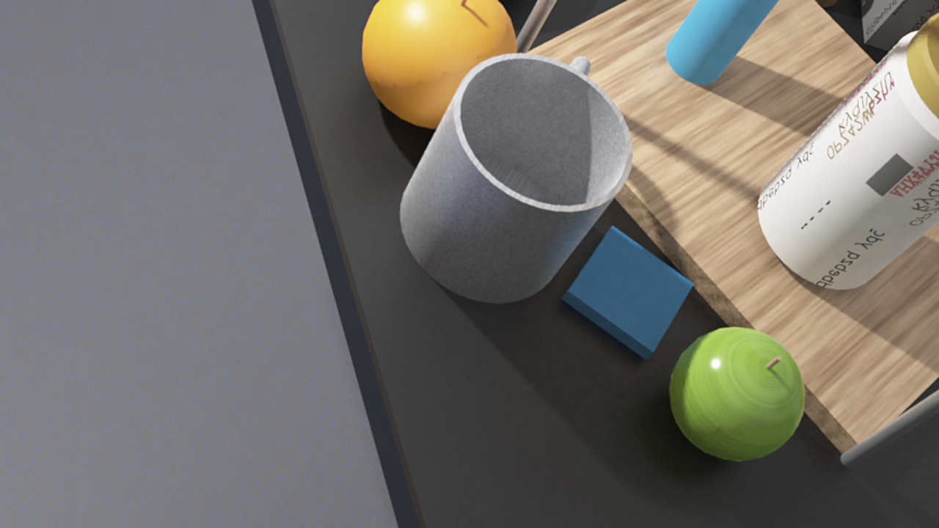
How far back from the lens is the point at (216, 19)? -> 168.2 cm
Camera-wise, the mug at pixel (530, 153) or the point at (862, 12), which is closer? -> The mug at pixel (530, 153)
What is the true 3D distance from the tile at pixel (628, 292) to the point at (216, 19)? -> 116.1 cm
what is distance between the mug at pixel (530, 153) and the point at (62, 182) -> 97.1 cm
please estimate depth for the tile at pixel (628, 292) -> 65.2 cm
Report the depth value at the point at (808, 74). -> 77.4 cm
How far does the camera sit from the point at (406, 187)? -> 65.0 cm
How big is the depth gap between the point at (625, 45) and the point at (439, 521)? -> 17.1 cm
